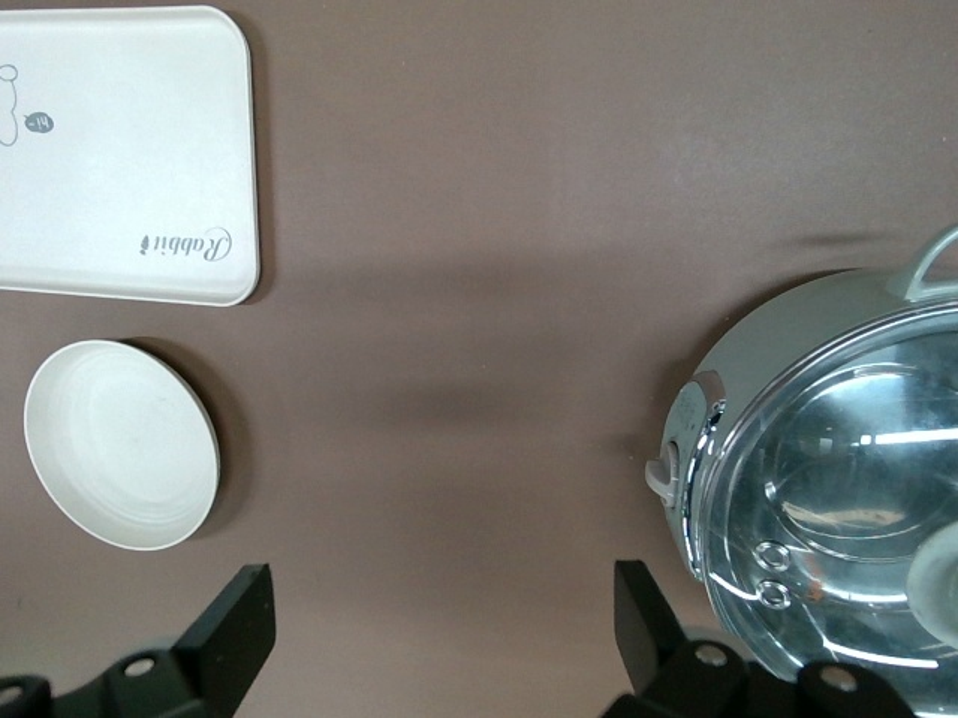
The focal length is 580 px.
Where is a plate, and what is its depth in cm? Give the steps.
Location: (123, 443)
Opposite edges: (54, 353), (190, 535)
Apparent size = sqrt((190 - 54)**2 + (535 - 353)**2) = 227 px
Physical size ~ 19.9 cm
Distance from the camera = focal length * physical size / apparent size = 580 * 19.9 / 227 = 50.8 cm
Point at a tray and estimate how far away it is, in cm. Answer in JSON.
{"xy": [121, 150], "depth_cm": 46.2}
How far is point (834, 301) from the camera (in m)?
0.311
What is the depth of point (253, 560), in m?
0.537
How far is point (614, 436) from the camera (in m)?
0.434
